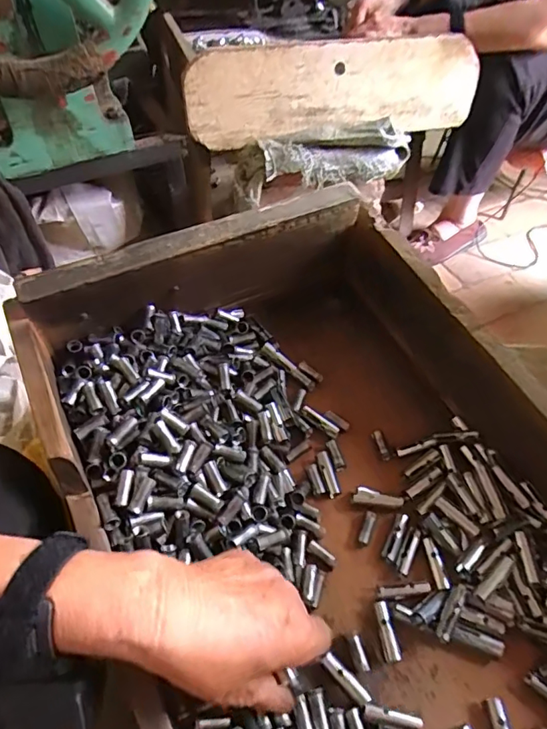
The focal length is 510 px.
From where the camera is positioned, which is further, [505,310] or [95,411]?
[505,310]

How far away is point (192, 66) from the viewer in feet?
2.69

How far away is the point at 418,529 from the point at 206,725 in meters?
0.20

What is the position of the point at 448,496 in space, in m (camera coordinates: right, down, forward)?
(0.141, 0.107, 0.412)

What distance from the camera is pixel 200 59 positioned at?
2.720 ft

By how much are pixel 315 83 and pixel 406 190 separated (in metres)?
0.45

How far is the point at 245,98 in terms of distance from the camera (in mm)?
865

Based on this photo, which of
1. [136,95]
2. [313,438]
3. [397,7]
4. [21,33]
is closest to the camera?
[313,438]

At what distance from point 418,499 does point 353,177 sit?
68.9cm

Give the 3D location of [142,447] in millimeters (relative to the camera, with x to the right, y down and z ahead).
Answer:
(-95, 60, 369)

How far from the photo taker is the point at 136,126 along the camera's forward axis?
3.477 feet

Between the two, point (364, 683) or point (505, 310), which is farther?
point (505, 310)

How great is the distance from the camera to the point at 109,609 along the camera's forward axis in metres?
0.26

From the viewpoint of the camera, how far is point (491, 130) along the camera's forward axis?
42.09 inches

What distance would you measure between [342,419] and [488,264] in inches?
41.88

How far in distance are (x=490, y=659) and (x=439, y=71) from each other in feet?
3.13

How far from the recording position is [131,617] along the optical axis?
0.26 meters

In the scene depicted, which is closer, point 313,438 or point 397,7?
point 313,438

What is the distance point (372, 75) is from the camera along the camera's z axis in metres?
0.90

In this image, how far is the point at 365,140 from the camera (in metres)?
0.91

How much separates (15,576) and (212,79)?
82.1 cm

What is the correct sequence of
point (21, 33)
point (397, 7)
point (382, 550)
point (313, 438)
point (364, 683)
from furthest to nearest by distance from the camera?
point (397, 7)
point (21, 33)
point (313, 438)
point (382, 550)
point (364, 683)

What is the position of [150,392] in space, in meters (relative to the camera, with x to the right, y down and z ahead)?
(-0.094, 0.022, 0.388)
